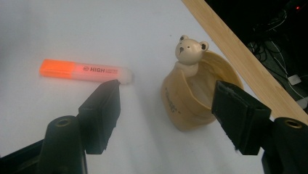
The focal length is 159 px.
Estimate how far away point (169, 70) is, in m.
0.261
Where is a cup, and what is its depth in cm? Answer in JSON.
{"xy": [195, 98], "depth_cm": 15.3}
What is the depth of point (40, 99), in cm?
19.6
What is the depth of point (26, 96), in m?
0.195
